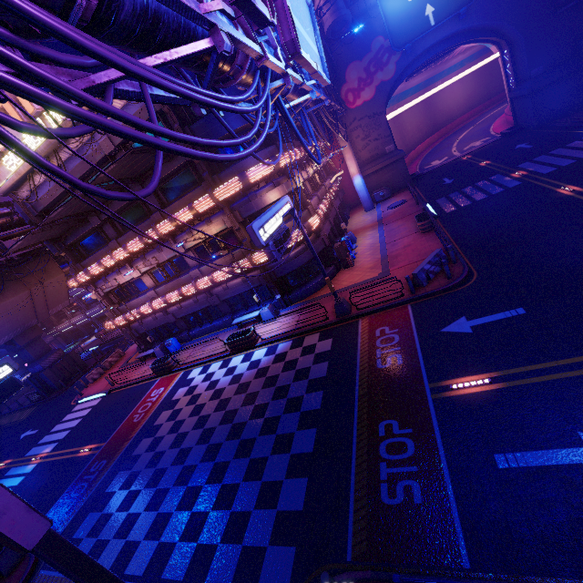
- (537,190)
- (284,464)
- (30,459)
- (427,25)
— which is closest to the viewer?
(284,464)

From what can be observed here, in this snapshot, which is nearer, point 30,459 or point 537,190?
point 537,190

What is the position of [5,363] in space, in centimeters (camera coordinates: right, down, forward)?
(-1390, 347, 1414)

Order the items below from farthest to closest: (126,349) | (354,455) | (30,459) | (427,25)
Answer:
(126,349)
(427,25)
(30,459)
(354,455)

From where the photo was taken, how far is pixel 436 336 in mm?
11938

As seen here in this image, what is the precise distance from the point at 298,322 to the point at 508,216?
14.2m

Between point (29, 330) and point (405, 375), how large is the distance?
134 ft

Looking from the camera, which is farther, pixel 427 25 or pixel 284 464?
pixel 427 25

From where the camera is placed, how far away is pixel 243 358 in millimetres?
18531

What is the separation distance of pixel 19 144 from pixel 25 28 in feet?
5.21

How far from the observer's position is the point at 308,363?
14719 millimetres

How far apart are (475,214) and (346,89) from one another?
22.1 meters

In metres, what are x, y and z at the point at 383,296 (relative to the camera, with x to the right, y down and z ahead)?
(4.93, 0.27, 15.55)

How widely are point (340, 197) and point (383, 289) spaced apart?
21.3 meters

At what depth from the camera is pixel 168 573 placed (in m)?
8.94

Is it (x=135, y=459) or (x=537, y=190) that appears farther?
(x=537, y=190)

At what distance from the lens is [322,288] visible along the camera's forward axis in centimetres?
2142

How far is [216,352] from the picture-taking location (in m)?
20.8

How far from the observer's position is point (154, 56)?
4664 millimetres

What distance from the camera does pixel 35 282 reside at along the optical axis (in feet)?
106

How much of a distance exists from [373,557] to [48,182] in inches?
1115

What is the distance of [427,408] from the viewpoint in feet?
30.9

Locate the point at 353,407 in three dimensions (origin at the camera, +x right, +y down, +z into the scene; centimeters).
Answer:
(233, 434, 1090)
